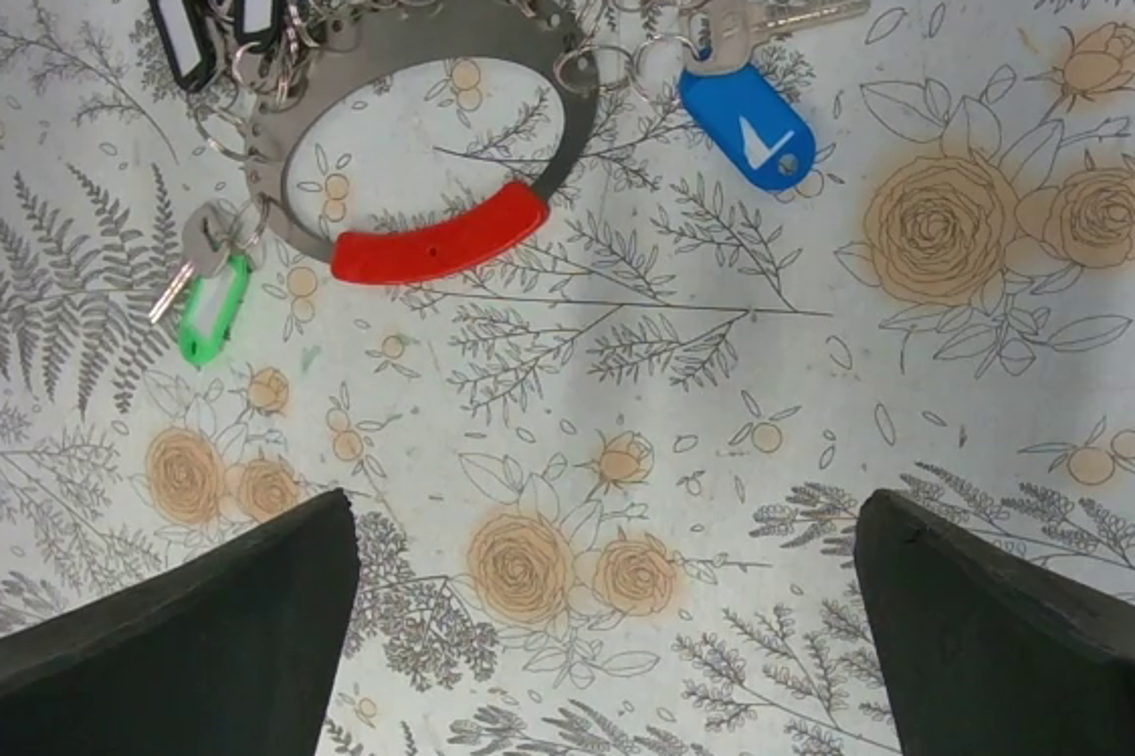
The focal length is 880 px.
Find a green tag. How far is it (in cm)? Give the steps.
Position in the image: (219, 292)
Edges: (191, 362), (229, 260)
Size in pixels = sqrt((229 - 191)^2 + (362 - 260)^2) = 109 px
Actual size ≈ 4.2 cm
Distance = focal length * actual size / size in pixels = 880 * 4.2 / 109 = 33.9 cm
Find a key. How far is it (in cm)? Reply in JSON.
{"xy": [736, 25], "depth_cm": 25.1}
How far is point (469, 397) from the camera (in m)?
0.298
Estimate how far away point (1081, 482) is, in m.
0.241
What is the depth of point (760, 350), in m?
0.264
